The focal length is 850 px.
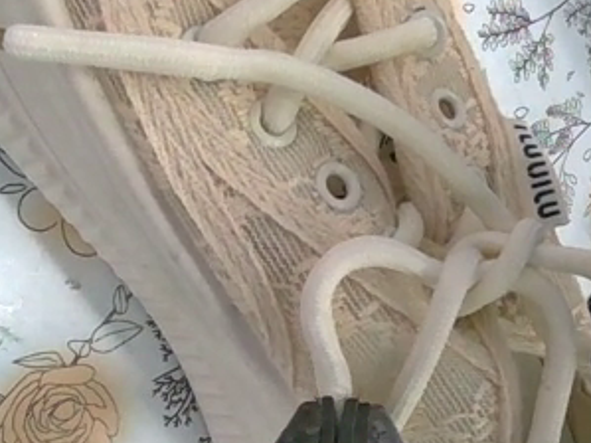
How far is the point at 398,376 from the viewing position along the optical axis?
0.142 m

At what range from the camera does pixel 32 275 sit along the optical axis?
0.176 meters

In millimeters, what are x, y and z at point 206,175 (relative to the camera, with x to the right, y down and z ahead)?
(-14, -7, 140)

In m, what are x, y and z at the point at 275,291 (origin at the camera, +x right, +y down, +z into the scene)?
(-0.003, 0.012, 0.144)

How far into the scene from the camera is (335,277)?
0.454 feet

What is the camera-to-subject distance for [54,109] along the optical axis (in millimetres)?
147

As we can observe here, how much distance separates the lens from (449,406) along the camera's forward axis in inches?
5.82

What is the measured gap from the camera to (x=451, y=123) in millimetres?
169

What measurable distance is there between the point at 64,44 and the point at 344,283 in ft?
0.187

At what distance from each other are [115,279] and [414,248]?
0.070 meters

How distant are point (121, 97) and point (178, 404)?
0.083m

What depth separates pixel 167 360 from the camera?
0.192 metres

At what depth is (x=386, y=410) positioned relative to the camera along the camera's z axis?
13.5 centimetres

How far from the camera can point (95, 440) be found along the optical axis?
18.1 cm

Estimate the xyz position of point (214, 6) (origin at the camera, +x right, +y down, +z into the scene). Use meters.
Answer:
(-0.013, -0.035, 0.145)

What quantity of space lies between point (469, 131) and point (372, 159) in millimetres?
26
